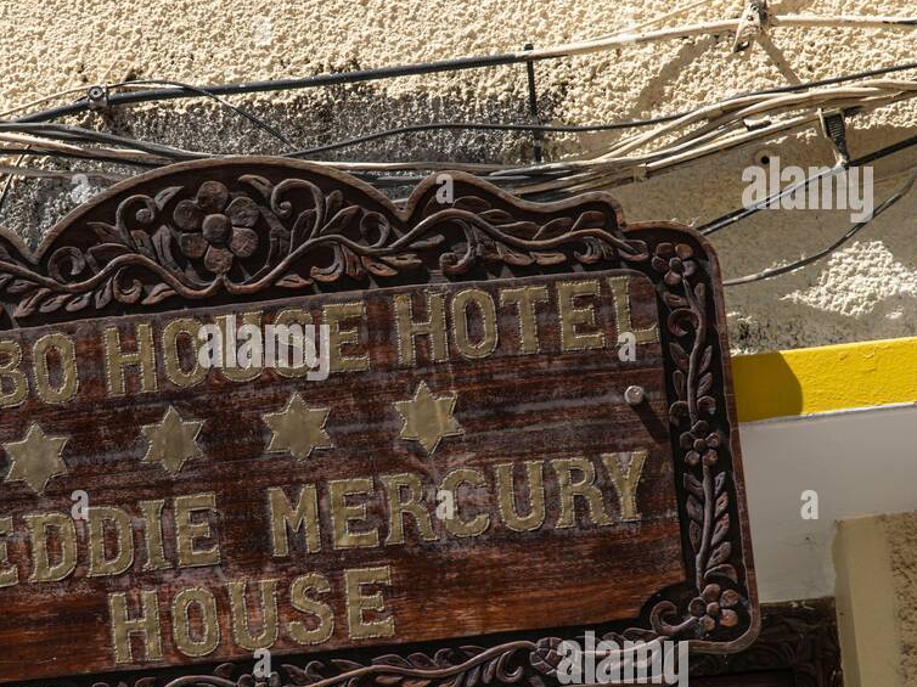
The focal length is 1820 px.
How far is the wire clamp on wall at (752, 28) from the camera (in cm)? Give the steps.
Endpoints: (761, 0), (738, 53)
Actual size: about 18.5 cm
Size in pixels = sqrt((761 - 738)^2 + (53 - 0)^2) = 58 px
Depth = focal length * actual size / size in pixels = 1820 * 18.5 / 58 = 580.5 cm
